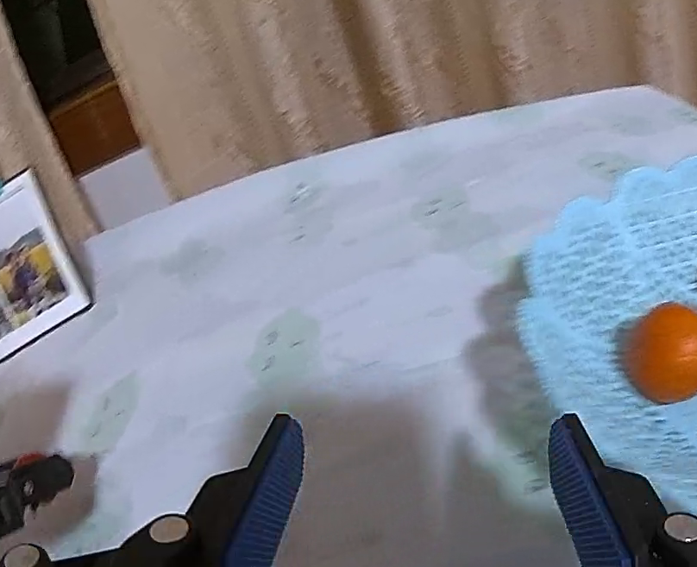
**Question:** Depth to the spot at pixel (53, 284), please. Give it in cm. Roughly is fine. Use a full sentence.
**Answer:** The spot at pixel (53, 284) appears at a camera distance of 44 cm.

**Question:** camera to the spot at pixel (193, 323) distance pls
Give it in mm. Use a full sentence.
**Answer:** The spot at pixel (193, 323) has a depth from the camera of 362 mm.

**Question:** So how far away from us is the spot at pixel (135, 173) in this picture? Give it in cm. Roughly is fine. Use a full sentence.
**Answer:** The range from the camera to the spot at pixel (135, 173) is 80 cm.

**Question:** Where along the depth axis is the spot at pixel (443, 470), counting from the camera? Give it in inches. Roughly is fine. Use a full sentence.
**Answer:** The spot at pixel (443, 470) lies at roughly 8 in from the camera.

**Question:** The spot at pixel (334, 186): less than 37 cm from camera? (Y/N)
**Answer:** N

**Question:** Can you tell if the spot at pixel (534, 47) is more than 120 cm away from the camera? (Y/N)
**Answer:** N

